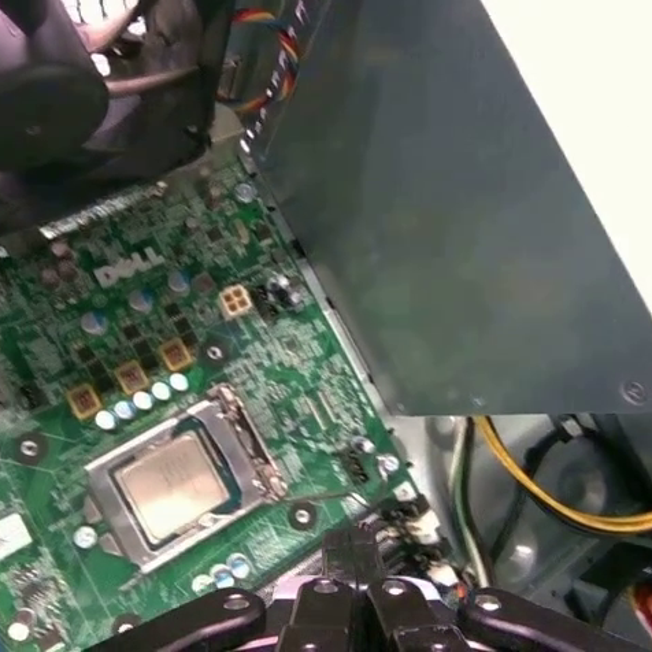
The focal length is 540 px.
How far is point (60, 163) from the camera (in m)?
0.164
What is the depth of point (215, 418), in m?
0.216
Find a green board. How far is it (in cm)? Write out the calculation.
Pixel: (7, 317)
Opposite edges: (47, 245), (210, 571)
Span in the image = sqrt((210 - 47)**2 + (571 - 245)**2) = 364 px
Actual span ~ 14.1 cm
Depth = focal length * actual span / span in the image = 540 * 14.1 / 364 = 20.9 cm
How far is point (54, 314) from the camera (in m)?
0.207
